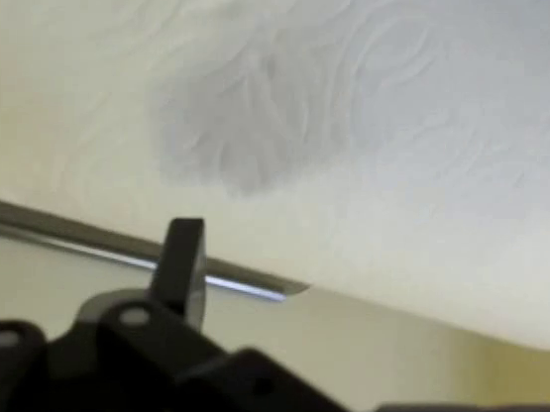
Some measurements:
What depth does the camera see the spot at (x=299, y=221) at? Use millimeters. About 215 mm
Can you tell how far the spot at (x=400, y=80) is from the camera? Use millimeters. About 212 mm
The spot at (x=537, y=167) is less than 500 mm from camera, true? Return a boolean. True
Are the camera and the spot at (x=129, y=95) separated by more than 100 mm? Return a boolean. True
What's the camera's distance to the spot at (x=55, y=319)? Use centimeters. About 26.6 cm
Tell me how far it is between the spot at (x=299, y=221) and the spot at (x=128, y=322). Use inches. About 4.2 in
